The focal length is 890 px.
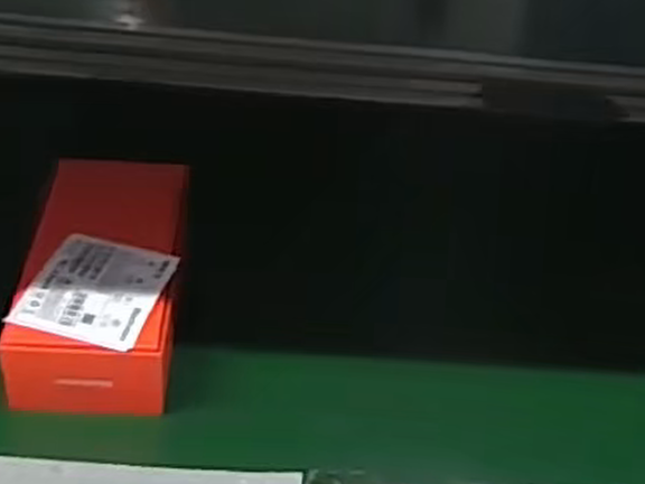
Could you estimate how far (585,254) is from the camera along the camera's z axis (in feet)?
2.96

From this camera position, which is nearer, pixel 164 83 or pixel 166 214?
pixel 166 214

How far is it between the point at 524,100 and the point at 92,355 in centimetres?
53.7

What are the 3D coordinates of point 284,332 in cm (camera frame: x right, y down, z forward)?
(-4.0, 9.5, 94.4)

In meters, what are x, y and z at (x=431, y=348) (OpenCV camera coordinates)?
(0.116, 0.114, 0.946)

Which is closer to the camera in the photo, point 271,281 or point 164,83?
point 164,83

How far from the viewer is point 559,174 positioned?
2.928 ft

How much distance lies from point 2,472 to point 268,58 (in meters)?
0.56

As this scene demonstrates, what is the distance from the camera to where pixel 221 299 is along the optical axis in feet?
3.02

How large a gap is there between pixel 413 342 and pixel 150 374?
1.538 ft

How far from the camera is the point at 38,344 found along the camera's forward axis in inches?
20.13

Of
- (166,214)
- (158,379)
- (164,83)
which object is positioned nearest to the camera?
(158,379)

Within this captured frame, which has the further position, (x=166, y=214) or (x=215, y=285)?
(x=215, y=285)

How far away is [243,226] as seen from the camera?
3.014 feet

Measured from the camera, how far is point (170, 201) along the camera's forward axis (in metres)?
0.61

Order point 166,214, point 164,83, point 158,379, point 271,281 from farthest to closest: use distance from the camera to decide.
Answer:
point 271,281 → point 164,83 → point 166,214 → point 158,379

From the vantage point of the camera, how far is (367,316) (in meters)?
0.95

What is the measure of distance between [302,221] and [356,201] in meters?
0.06

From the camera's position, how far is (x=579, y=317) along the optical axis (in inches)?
36.06

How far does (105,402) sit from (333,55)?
55.1 centimetres

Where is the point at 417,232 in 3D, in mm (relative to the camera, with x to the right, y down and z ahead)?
(100, -10, 938)

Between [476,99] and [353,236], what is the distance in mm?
190

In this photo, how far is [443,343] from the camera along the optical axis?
3.086 ft
